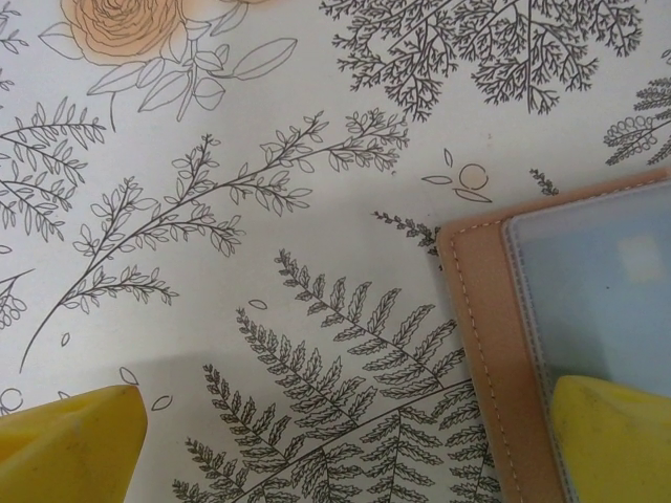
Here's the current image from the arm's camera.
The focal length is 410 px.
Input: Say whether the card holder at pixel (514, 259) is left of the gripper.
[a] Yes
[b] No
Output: [b]
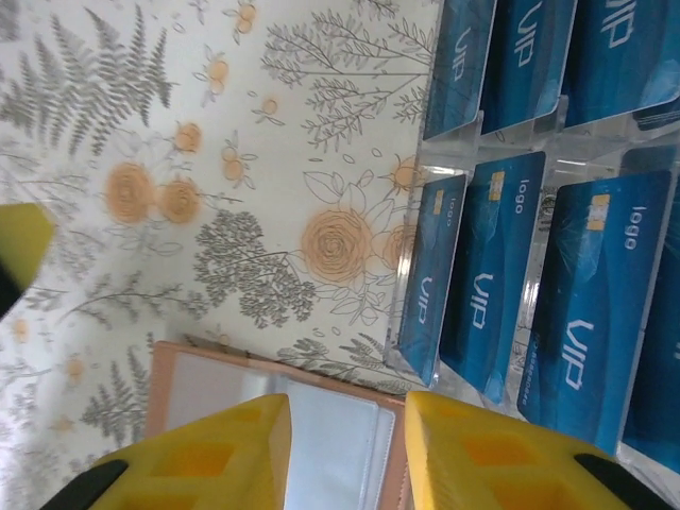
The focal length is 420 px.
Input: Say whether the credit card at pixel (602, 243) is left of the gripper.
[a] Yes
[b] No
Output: [b]
